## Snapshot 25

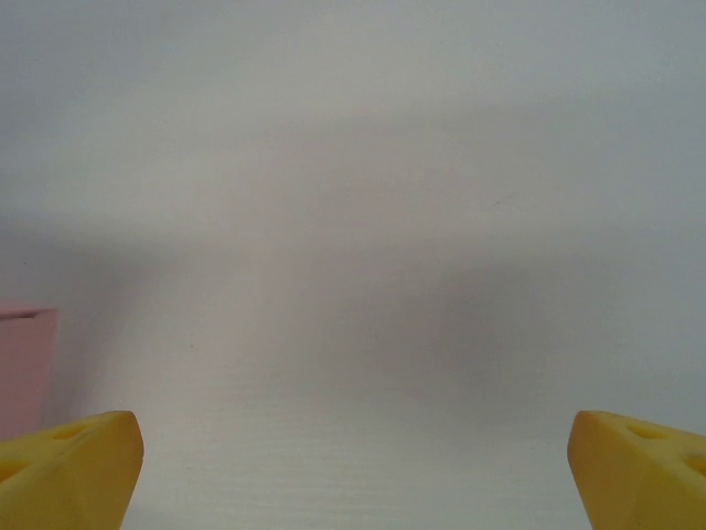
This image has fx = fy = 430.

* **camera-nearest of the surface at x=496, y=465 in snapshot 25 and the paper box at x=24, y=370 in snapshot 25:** The surface at x=496, y=465 in snapshot 25
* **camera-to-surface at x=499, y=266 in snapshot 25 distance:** 217 mm
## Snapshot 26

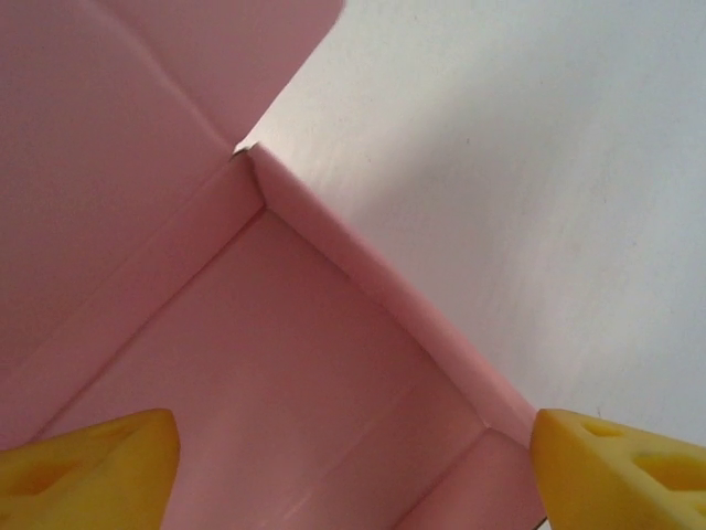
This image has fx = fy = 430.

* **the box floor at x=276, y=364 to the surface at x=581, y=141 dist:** 114 mm
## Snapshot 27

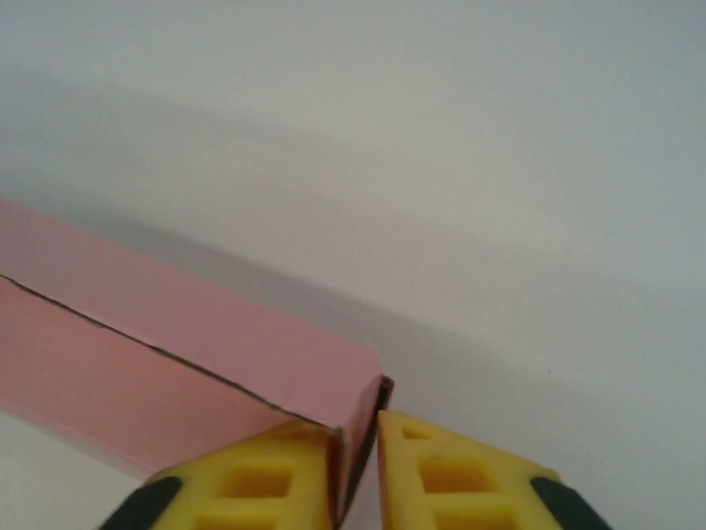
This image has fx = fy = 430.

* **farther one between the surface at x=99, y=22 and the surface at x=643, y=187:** The surface at x=99, y=22
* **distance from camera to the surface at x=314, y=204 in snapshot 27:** 257 mm
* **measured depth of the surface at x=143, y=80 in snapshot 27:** 328 mm
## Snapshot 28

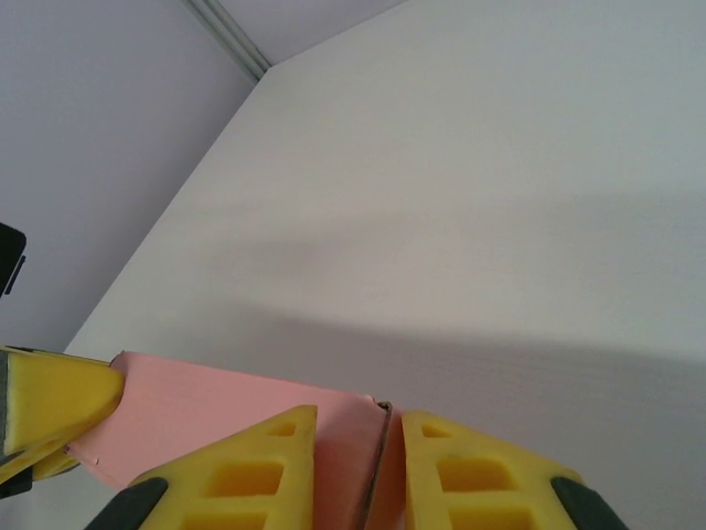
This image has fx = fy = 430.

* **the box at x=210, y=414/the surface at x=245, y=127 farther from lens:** The surface at x=245, y=127
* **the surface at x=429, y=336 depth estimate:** 212 mm
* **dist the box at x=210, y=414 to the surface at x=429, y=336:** 126 mm
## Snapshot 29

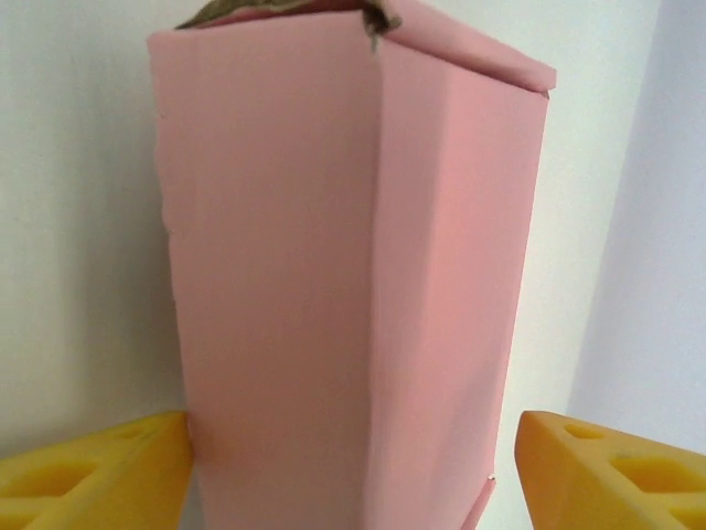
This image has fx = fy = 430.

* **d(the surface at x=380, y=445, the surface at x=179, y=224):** 48 mm
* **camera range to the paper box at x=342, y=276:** 61 mm
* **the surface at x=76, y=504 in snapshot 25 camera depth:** 73 mm
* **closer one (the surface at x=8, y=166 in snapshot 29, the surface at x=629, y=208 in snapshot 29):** The surface at x=8, y=166 in snapshot 29
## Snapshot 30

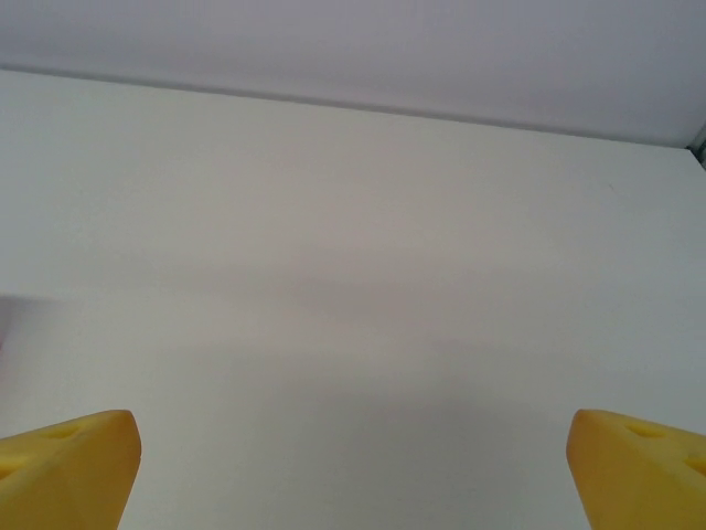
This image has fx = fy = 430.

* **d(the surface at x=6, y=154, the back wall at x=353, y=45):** 329 mm
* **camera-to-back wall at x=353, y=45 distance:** 448 mm
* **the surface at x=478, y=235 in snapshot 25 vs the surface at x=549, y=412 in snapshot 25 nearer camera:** The surface at x=549, y=412 in snapshot 25
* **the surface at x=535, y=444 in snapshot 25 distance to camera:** 185 mm
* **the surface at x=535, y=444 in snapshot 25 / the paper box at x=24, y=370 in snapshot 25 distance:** 266 mm
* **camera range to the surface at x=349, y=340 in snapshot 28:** 243 mm
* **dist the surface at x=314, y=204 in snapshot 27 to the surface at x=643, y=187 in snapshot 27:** 201 mm
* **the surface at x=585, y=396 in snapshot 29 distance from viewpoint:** 478 mm
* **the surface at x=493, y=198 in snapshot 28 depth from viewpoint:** 239 mm
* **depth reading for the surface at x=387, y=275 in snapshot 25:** 225 mm
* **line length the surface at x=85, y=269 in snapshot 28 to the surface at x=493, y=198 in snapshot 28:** 605 mm
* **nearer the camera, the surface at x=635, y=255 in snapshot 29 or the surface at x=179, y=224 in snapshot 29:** The surface at x=179, y=224 in snapshot 29
